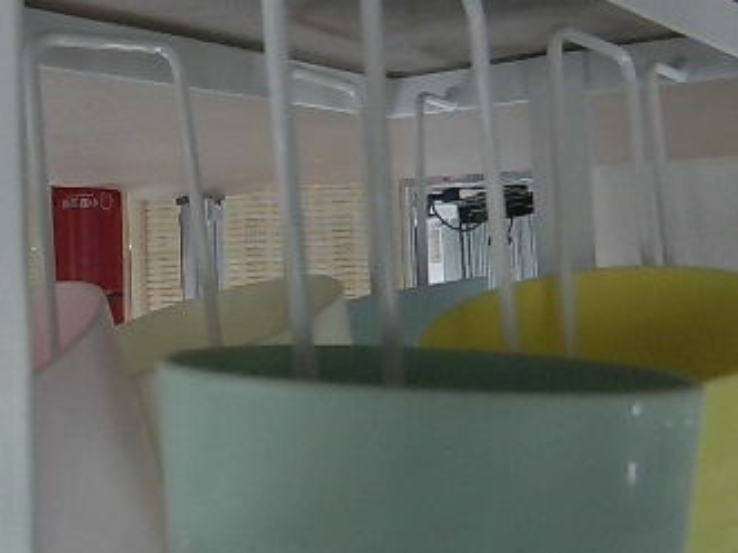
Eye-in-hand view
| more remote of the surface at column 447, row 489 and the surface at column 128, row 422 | the surface at column 128, row 422 |
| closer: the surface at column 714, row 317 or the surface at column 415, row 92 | the surface at column 714, row 317 |
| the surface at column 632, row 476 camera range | 4.9 inches |
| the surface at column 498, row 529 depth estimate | 4.7 inches |
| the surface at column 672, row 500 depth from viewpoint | 5.2 inches |
